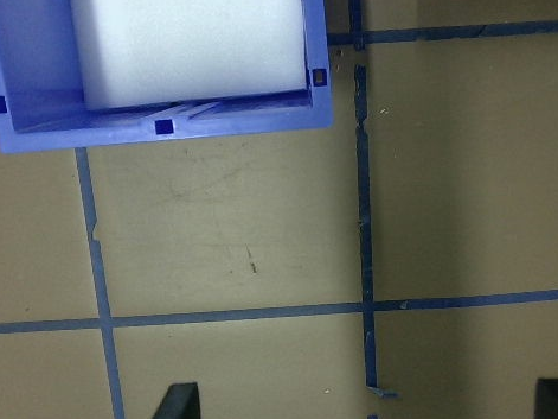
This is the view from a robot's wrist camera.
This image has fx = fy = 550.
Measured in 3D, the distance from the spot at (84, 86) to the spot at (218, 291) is 20.9 cm.
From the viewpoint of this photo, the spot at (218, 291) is 51.0 cm away.
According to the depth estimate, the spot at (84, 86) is 44.7 cm from the camera.
